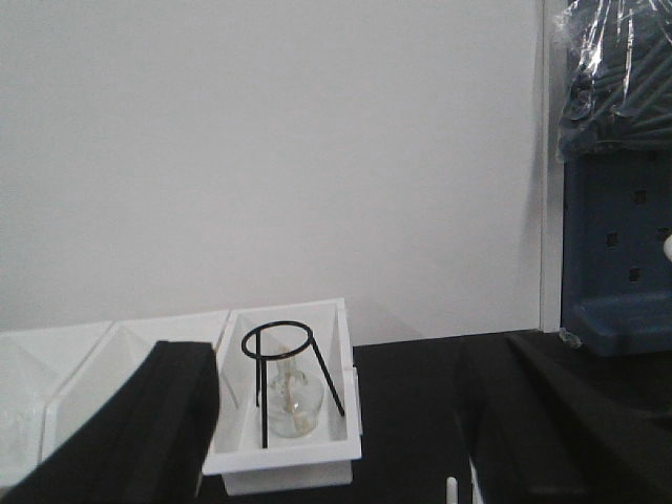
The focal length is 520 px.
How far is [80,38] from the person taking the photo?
650mm

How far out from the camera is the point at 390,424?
0.62 metres

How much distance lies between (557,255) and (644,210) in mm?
124

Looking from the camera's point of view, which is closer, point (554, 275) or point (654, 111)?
point (654, 111)

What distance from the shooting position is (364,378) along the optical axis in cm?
71.1

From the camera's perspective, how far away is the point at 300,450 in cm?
49.9

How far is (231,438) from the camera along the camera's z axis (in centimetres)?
56.9

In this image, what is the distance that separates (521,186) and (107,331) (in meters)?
0.59

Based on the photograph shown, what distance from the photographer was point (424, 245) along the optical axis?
29.36 inches

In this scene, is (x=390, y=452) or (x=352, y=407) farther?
(x=390, y=452)

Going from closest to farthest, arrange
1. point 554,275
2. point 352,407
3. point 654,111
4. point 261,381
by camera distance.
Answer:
point 352,407, point 261,381, point 654,111, point 554,275

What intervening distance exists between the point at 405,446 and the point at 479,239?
1.019ft

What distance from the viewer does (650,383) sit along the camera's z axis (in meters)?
0.64

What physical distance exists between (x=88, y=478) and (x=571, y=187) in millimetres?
722

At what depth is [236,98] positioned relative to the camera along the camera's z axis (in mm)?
677

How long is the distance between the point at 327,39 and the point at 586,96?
31.8 centimetres

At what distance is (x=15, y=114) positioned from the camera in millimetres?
678

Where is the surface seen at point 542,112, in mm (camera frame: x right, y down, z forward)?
(275, -166, 688)

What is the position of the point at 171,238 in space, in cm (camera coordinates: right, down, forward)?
(-23.0, 0.1, 73.5)

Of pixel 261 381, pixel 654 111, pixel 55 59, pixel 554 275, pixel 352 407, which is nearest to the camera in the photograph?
pixel 352 407

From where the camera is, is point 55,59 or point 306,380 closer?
point 306,380

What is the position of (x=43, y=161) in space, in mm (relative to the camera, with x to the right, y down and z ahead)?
(-388, -103, 697)

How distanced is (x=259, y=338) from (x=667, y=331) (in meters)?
0.51
